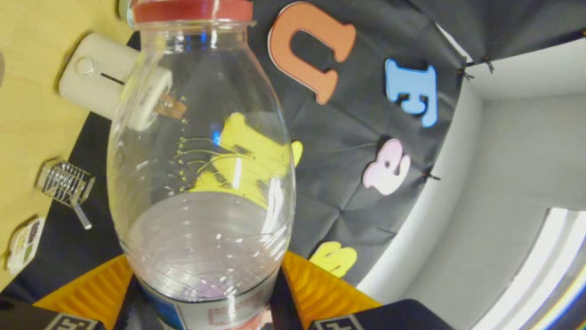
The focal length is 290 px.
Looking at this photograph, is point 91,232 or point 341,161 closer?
point 91,232

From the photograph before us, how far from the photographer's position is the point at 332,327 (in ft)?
0.245

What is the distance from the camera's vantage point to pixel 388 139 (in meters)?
1.227

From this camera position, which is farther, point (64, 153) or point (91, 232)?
point (91, 232)

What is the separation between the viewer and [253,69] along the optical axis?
7.7cm

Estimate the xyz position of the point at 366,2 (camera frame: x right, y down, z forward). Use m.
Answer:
(0.355, -0.725, 0.996)

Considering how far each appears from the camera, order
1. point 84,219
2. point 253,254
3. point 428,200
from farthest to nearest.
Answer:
point 428,200 → point 84,219 → point 253,254

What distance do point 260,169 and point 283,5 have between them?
965mm

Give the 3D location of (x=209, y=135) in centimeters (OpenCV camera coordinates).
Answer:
(-2.1, -0.8, 7.0)

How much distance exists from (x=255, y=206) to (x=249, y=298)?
0.147 ft

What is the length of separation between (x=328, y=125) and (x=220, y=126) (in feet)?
3.269

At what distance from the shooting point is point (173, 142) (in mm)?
68

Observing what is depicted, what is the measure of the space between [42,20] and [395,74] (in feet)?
4.112

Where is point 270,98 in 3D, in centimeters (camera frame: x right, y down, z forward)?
(-0.6, -2.2, 8.3)

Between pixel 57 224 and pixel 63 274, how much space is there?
0.716ft

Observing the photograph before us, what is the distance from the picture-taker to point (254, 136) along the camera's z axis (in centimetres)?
7.7

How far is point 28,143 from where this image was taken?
313mm

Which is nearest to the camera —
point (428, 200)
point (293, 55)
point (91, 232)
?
point (91, 232)

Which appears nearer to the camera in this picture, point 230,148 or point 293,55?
point 230,148

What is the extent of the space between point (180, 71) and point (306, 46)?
0.958 metres

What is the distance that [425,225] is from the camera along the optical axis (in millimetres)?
1617

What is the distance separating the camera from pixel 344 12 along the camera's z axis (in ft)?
3.183

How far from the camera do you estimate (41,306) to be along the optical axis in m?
0.060
